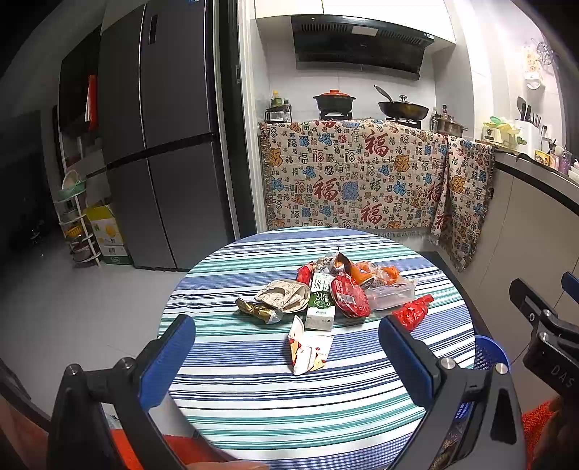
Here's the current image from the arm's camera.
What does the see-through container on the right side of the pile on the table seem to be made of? Clear plastic
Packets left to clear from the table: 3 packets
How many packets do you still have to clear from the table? 3 packets
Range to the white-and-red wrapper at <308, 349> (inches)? 12.3 in
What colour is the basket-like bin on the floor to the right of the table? Blue
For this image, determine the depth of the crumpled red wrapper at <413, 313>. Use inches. 13.2 in
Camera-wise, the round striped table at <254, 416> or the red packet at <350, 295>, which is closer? The round striped table
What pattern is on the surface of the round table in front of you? Stripes
